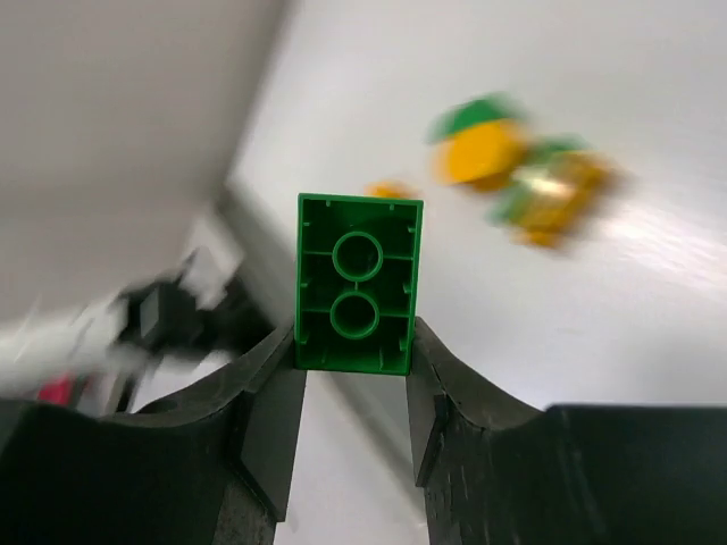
Can I get the width of the green brick at (357, 241)? Tell me briefly.
A grasp on the green brick at (357, 241) requires a jaw opening of about 33 millimetres.
What's your best estimate of how long the green brick at (357, 241) is? Tell me briefly.
The true length of the green brick at (357, 241), not its pixel size, is 49 millimetres.
